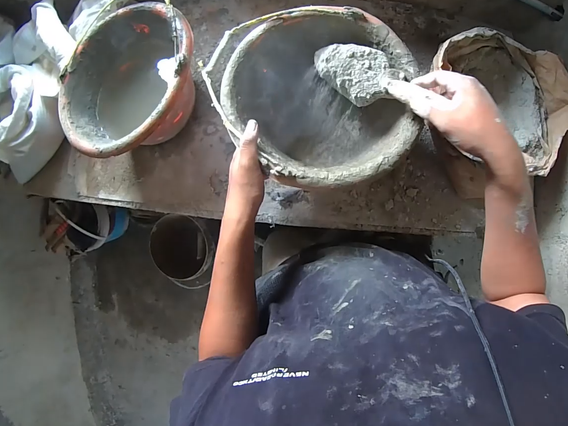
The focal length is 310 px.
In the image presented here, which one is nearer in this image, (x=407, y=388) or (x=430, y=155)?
(x=407, y=388)

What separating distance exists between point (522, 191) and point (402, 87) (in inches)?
7.84

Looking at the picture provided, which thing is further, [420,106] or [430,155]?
[430,155]

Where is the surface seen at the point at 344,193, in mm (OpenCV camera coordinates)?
(116, -38, 582)

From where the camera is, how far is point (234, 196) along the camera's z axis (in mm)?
418

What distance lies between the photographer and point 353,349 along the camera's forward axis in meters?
0.265

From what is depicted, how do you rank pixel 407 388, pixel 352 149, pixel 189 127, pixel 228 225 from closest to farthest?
pixel 407 388 → pixel 228 225 → pixel 352 149 → pixel 189 127

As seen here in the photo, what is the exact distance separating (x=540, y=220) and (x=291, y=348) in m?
0.626

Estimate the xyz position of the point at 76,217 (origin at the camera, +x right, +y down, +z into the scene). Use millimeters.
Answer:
(-949, 29, 1168)

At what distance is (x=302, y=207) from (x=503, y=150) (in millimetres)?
392

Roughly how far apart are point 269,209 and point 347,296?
0.287 m

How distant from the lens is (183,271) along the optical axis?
1.331 m

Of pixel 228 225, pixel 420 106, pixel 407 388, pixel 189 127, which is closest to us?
pixel 407 388

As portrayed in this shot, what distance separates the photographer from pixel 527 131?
432mm

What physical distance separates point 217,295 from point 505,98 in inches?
25.49

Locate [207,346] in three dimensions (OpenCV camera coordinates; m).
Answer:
(-0.118, 0.198, 0.417)

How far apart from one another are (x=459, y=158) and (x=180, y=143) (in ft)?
1.815

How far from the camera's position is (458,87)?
280mm

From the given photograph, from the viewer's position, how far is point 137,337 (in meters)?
1.475

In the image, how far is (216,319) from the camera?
1.375ft

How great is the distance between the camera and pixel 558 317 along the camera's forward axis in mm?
236

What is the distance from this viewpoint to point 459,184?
1.705 feet
